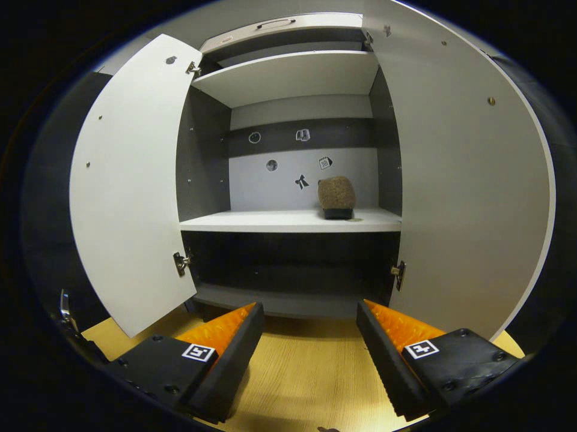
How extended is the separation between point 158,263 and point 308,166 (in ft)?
1.652

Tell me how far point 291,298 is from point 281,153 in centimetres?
47.8

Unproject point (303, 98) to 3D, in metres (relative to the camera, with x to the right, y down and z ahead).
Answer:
(0.038, -0.458, 0.538)

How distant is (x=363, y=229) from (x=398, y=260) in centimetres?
9.1

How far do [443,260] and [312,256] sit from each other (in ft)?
1.586

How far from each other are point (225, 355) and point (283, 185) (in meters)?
0.563

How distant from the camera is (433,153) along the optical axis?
161mm

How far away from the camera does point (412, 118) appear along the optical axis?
0.197 metres

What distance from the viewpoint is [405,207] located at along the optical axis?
261mm

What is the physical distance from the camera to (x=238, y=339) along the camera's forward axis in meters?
0.086

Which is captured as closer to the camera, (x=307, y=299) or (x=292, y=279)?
(x=307, y=299)

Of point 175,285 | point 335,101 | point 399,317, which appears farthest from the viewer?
point 335,101

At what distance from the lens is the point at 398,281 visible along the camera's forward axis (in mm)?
266

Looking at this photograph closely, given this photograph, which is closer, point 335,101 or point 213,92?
point 213,92

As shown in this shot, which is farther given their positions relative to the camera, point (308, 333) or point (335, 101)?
point (335, 101)

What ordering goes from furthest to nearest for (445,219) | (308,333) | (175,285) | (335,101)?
1. (335,101)
2. (308,333)
3. (175,285)
4. (445,219)

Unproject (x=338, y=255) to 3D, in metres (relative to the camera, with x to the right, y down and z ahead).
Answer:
(0.160, 0.148, 0.593)

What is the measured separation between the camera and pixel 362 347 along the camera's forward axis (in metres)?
0.312

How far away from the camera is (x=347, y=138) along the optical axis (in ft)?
1.729

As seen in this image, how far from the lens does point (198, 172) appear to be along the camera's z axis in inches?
18.56

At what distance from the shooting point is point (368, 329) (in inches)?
3.88

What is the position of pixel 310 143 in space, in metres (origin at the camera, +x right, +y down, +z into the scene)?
(0.064, -0.260, 0.556)

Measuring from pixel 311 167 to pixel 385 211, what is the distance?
0.271m
